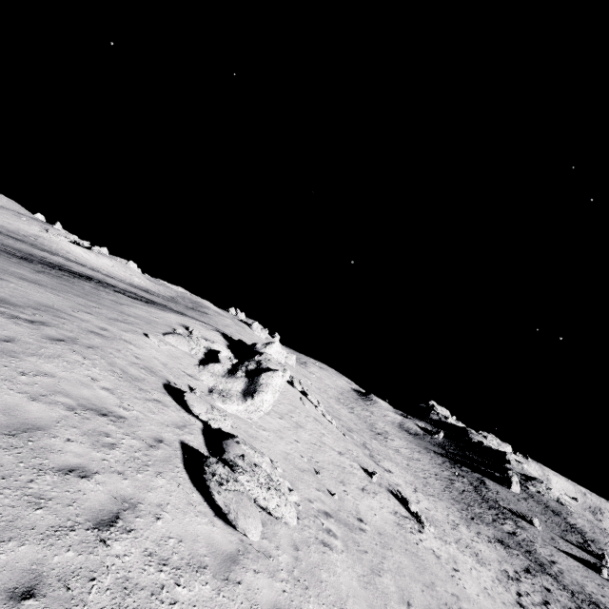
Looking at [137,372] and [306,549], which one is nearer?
[306,549]

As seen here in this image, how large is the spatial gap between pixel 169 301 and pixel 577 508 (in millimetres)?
92368

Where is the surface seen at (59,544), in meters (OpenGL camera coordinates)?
(-3.03, -2.97, -3.76)

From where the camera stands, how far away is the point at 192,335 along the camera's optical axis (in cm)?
1748

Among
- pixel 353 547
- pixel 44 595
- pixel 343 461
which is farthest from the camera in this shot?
pixel 343 461

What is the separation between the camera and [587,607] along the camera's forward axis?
78.4 ft

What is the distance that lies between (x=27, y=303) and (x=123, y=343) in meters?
3.00

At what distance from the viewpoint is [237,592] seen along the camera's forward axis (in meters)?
4.98

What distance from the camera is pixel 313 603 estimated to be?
6.09 meters

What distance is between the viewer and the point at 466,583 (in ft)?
47.7

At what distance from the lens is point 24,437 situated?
4.91 metres

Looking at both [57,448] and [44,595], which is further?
[57,448]

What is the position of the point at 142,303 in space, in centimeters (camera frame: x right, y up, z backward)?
(-1072, 9, -2012)

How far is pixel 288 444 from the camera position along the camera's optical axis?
1457 cm

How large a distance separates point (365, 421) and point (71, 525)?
66681 millimetres

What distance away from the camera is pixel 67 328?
30.9ft

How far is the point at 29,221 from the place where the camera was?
39562 millimetres

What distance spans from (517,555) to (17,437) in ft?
133

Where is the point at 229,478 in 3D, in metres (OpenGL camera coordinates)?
(-1.69, -3.93, -6.89)

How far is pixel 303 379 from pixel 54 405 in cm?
5229

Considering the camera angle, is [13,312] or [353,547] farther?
[353,547]

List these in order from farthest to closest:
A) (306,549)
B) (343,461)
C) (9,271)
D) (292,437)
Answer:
1. (343,461)
2. (292,437)
3. (9,271)
4. (306,549)

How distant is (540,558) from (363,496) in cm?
3359
